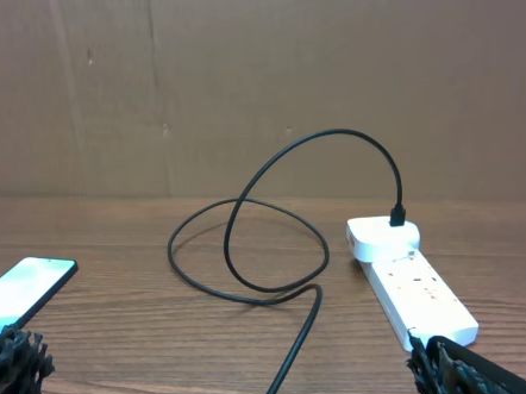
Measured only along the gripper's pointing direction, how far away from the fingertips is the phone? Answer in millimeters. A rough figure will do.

242 millimeters

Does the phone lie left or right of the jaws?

Left

